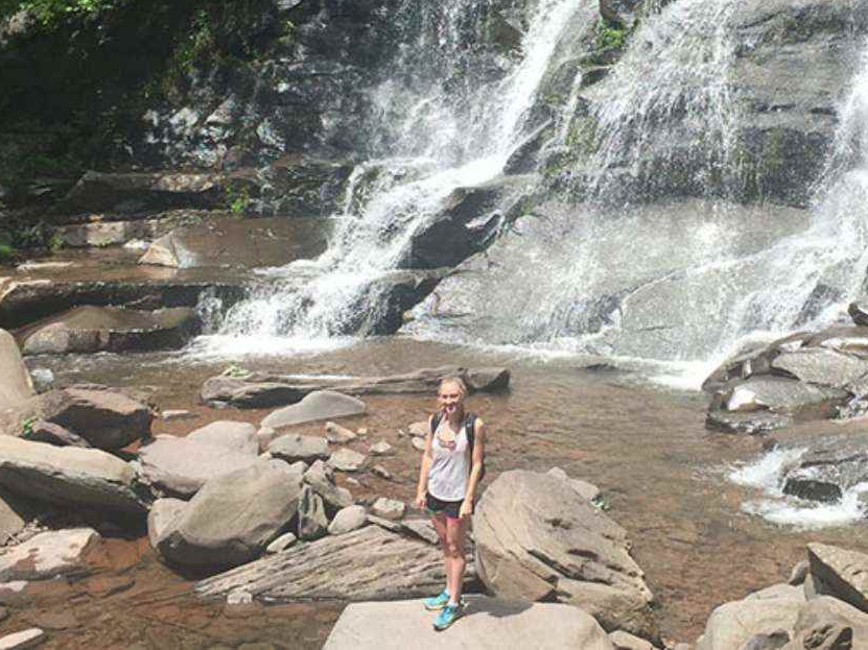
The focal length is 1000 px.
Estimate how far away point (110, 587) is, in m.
7.781
